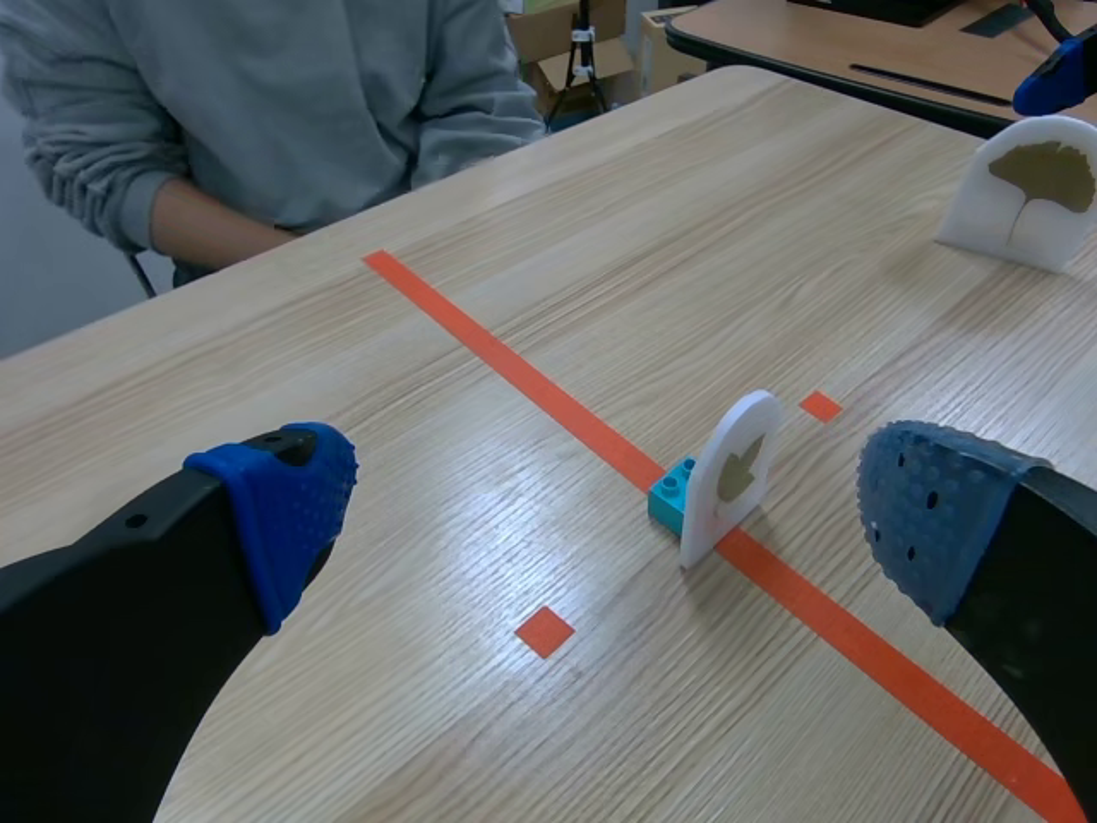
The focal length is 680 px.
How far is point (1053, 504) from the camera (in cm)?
7.5
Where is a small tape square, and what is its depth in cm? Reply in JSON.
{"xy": [545, 630], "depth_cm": 31.0}
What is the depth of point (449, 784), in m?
0.267
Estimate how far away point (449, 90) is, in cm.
80.2
